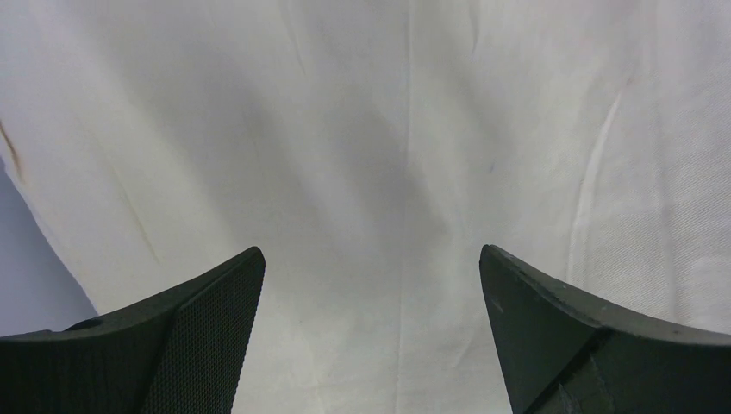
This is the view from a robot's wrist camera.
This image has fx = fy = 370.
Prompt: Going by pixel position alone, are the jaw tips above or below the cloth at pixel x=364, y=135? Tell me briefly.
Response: The jaw tips appear below the cloth at pixel x=364, y=135 in the picture.

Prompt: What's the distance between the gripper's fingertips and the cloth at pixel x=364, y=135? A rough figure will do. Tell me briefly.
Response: 6 cm, roughly.

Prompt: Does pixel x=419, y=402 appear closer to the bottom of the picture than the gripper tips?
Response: Yes.

